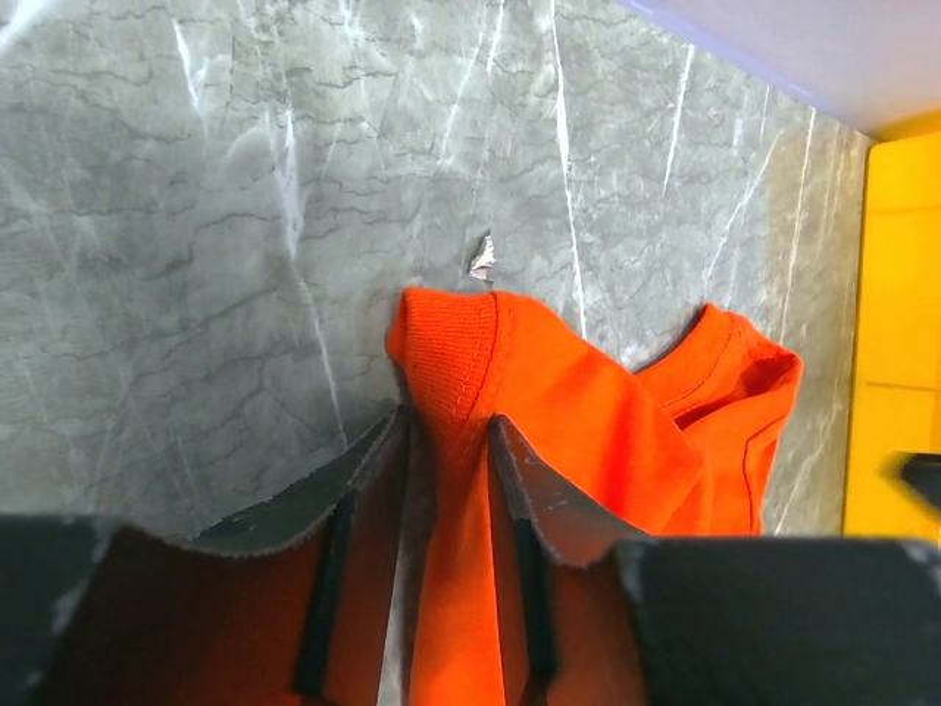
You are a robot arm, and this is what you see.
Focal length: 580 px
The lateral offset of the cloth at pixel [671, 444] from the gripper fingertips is 72 mm to the right.
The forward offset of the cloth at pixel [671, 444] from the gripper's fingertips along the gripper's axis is 17 mm.
